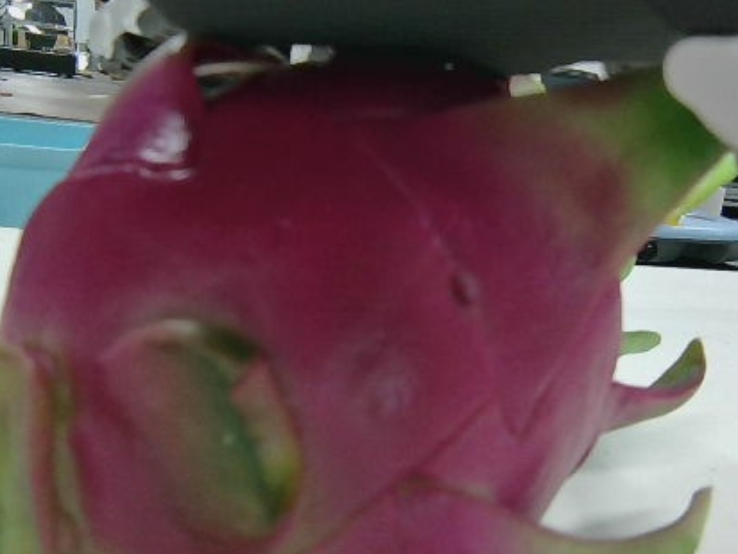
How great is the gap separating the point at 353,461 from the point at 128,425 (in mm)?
25

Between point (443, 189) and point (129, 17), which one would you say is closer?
point (443, 189)

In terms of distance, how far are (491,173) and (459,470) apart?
0.035 m

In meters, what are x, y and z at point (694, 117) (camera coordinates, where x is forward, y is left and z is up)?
(0.100, -0.040, 0.019)

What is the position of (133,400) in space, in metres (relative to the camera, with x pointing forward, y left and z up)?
(0.091, 0.026, -0.013)

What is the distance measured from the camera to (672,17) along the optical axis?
0.264ft

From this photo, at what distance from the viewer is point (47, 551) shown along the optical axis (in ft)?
0.307

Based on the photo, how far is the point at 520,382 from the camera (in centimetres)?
9.9

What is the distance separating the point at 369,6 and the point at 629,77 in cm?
3.3

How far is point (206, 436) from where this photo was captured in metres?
0.092

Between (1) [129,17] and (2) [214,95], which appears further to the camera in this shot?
(1) [129,17]

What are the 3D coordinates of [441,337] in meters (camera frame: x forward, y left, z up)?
(0.095, -0.008, -0.007)

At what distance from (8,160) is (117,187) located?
1.949 feet

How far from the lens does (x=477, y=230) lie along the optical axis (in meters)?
0.096

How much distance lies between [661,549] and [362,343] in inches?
2.17

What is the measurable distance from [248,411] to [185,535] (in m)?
0.016

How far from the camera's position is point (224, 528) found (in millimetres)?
94

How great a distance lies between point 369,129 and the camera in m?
0.098

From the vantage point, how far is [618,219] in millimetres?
100

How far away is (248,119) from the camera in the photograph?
100mm
